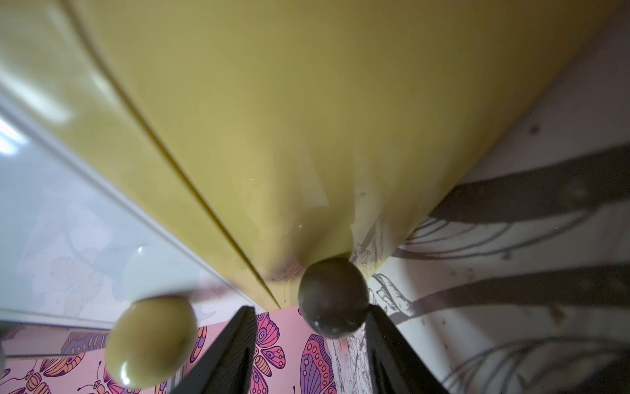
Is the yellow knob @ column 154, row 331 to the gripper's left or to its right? Left.
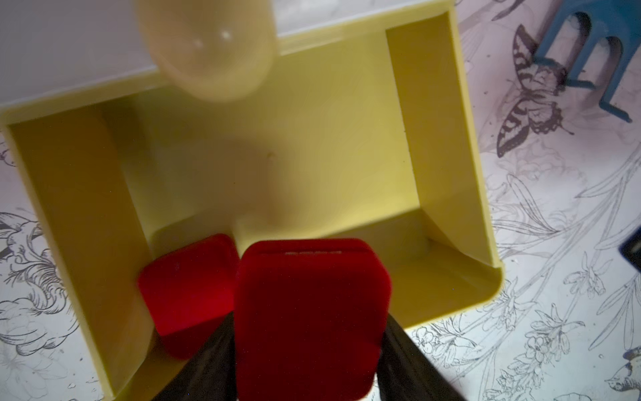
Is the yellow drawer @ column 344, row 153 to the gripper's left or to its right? Right.
